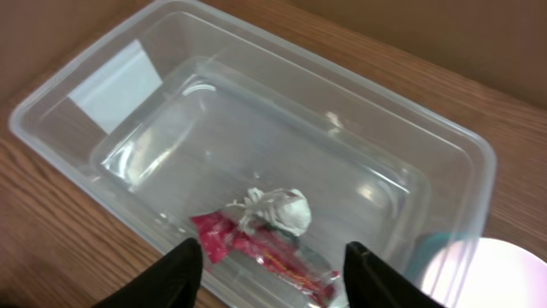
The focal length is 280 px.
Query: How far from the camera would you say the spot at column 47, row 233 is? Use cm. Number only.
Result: 27.1
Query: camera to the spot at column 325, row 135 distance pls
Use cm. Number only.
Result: 30.9
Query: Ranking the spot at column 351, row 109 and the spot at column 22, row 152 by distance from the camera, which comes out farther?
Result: spot at column 22, row 152
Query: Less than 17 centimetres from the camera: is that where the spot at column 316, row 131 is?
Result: No.
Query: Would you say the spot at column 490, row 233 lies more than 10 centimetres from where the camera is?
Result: Yes.
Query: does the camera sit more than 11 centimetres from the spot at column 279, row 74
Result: Yes.
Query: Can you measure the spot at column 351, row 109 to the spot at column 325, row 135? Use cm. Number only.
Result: 6.1
